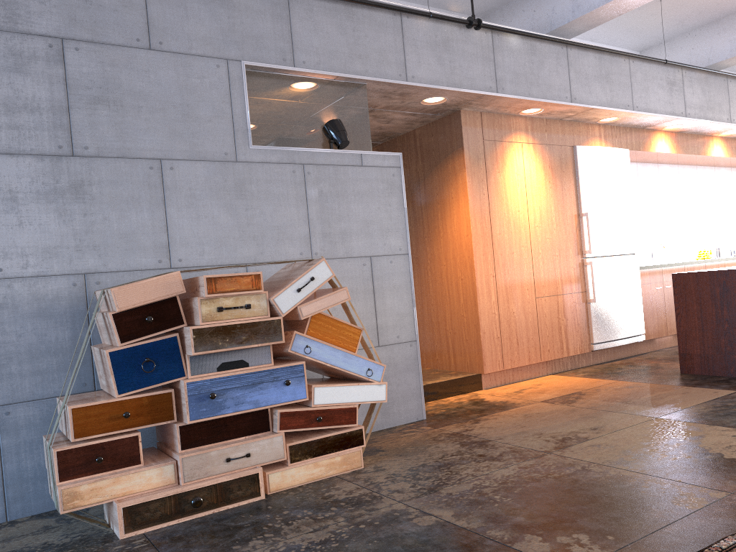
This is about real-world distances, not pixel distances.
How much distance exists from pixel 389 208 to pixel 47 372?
2.63m

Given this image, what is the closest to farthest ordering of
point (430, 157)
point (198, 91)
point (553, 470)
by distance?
point (553, 470), point (198, 91), point (430, 157)

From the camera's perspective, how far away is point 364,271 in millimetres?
4851

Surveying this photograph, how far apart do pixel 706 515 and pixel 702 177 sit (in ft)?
26.1

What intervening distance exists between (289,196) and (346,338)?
1.21m

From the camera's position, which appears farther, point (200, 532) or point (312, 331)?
point (312, 331)

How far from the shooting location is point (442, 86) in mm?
5364

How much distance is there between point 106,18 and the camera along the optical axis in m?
3.89

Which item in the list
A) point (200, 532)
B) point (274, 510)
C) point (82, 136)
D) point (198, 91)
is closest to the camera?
point (200, 532)

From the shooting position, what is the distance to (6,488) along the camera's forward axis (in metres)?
3.49

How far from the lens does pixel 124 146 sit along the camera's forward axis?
3.92m

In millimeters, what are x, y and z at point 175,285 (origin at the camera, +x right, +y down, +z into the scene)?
(-1156, -22, 3353)

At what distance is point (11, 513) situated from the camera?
3.50 meters

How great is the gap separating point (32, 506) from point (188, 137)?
2376mm

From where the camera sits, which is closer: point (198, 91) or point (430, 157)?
point (198, 91)

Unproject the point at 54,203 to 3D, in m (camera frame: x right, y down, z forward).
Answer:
(-1.97, -0.50, 3.69)

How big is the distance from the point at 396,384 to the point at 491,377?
161 centimetres

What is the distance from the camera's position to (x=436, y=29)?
211 inches

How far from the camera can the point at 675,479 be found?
3.18 meters

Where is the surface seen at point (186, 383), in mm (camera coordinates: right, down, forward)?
(-1092, 490, 3335)

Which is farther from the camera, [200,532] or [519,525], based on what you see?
[200,532]

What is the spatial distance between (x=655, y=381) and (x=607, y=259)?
179 cm

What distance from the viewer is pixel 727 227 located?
10.2m
